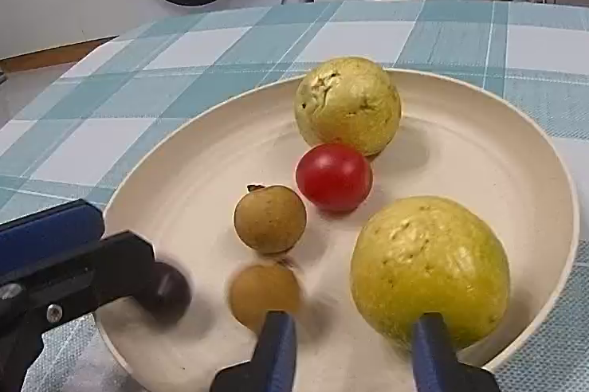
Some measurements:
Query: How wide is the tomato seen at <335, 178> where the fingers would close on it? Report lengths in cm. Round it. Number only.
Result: 3
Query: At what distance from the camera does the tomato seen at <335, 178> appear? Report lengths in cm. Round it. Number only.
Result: 20
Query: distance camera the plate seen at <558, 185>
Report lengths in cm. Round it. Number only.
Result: 18
